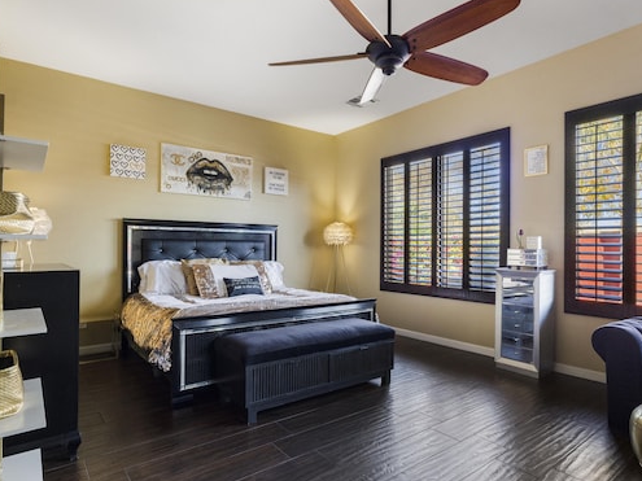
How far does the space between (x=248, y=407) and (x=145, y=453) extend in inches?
25.3

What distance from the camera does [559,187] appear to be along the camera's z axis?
3.66 meters

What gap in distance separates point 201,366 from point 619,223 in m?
3.69

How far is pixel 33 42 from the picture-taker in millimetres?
3641

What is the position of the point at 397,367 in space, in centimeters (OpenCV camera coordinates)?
(78, 129, 385)

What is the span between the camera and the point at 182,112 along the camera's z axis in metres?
4.93

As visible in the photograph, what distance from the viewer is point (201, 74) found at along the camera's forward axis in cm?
420

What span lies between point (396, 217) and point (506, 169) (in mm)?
1688

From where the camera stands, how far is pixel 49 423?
2.21m

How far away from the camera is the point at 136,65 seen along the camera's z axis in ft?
13.2

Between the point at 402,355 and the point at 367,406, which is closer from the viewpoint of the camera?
the point at 367,406

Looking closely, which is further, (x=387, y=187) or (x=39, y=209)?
(x=387, y=187)

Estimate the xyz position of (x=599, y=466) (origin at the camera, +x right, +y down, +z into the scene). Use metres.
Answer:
(1.56, 1.26, 2.07)

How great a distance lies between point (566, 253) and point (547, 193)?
0.62 metres

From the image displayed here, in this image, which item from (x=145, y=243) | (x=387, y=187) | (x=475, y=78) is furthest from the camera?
(x=387, y=187)

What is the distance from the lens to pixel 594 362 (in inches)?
132

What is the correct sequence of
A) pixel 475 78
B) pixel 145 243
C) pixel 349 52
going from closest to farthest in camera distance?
pixel 475 78, pixel 349 52, pixel 145 243

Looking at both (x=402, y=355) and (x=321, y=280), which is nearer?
(x=402, y=355)

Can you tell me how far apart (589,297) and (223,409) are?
10.9 ft

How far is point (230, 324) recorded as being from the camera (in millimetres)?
3059

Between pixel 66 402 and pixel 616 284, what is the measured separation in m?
4.20

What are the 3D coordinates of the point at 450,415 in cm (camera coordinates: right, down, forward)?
(95, 127, 275)

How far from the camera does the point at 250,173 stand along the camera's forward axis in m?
5.44
